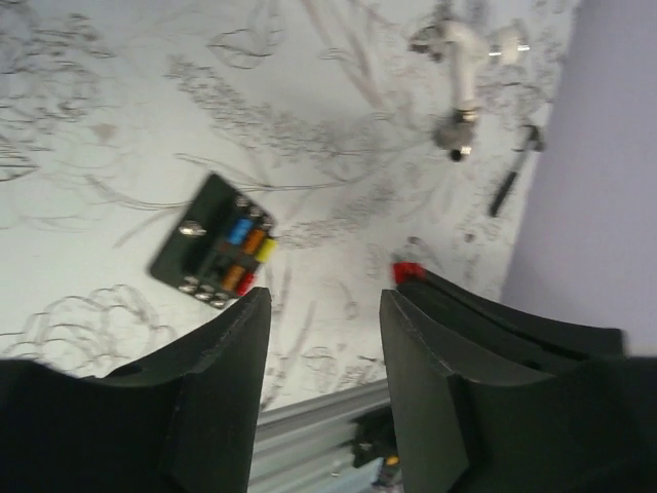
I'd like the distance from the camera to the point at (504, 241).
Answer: 66.8 cm.
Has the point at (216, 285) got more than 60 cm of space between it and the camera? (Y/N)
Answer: N.
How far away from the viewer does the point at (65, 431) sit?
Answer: 4.3 cm.
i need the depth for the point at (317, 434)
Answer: 45.0 cm.
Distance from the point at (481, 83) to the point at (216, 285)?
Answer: 42.2 cm.
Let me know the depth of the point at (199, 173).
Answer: 28.6 cm.
